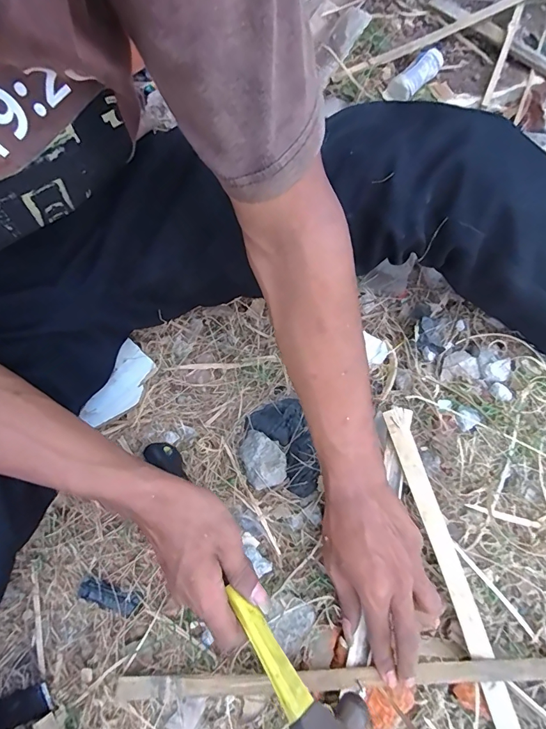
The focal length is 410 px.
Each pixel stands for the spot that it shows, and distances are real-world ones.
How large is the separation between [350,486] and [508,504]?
194 mm

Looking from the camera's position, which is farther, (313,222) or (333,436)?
(333,436)

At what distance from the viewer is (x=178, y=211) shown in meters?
0.361

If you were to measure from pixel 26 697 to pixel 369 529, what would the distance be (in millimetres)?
327

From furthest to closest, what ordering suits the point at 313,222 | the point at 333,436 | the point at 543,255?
the point at 543,255, the point at 333,436, the point at 313,222

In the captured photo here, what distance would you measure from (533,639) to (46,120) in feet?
1.841

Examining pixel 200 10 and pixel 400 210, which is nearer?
pixel 200 10

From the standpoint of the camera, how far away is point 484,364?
458mm

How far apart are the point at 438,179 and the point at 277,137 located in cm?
19.2

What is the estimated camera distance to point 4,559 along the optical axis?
0.315 meters

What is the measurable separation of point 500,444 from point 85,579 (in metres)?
0.429

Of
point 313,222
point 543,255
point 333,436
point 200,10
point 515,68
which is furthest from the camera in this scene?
point 515,68

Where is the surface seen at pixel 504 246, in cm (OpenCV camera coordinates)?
(20.5, -10.5, 36.4)

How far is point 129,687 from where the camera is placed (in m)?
0.335

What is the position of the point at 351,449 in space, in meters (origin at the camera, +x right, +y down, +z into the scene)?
(0.064, 0.070, 0.336)

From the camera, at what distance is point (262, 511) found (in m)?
0.408

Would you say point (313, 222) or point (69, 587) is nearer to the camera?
point (313, 222)

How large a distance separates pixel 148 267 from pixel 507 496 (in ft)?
1.388

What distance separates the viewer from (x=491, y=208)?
13.76 inches

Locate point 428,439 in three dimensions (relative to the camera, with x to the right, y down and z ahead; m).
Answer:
(0.164, 0.079, 0.437)

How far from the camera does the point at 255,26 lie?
18.1cm

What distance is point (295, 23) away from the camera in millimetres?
196

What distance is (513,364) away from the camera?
449 mm
